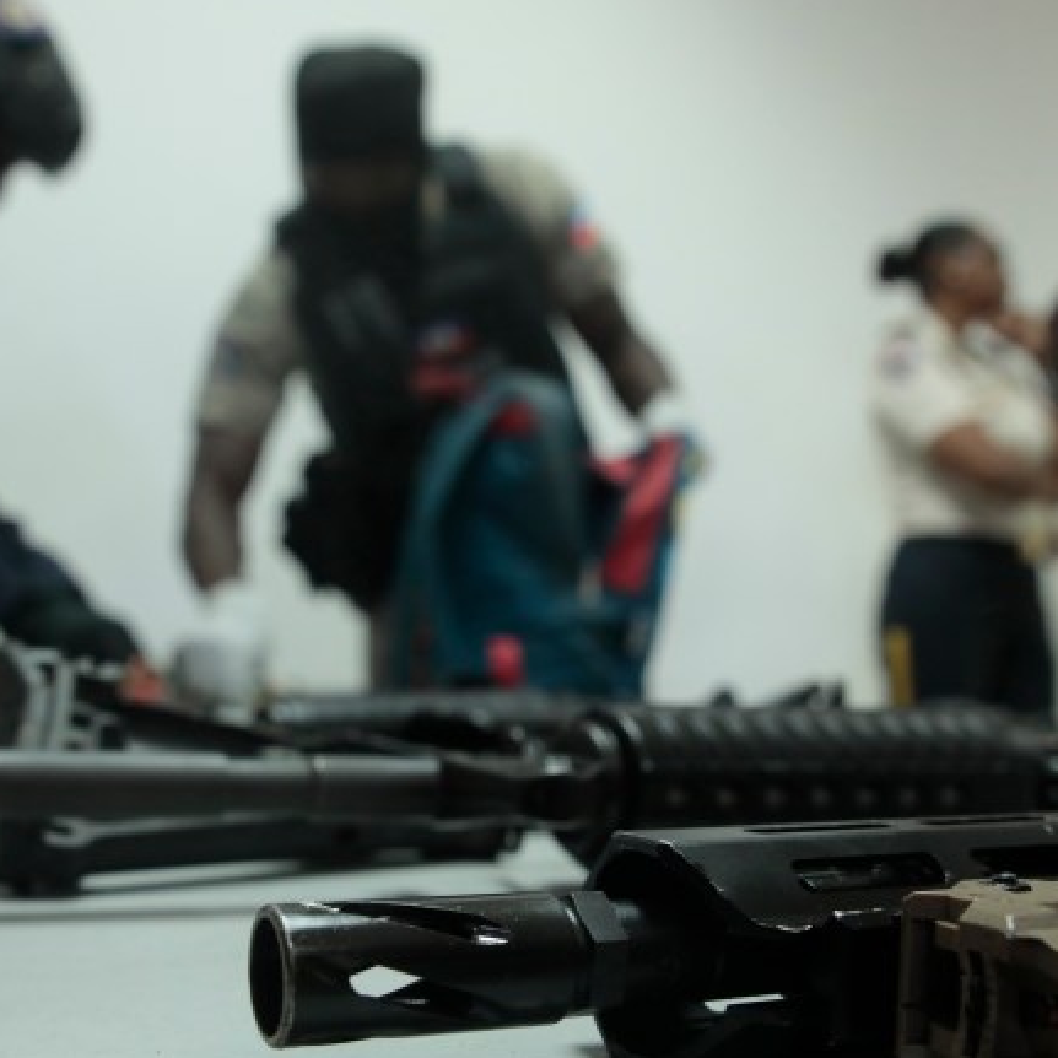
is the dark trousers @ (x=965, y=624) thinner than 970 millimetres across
Yes
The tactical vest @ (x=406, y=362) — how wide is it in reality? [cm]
43.7
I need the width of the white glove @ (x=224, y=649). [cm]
13.1
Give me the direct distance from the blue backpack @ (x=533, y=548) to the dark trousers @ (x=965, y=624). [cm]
97.3
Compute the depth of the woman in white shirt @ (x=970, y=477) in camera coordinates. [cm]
413.5
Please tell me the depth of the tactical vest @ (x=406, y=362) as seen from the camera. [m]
3.710
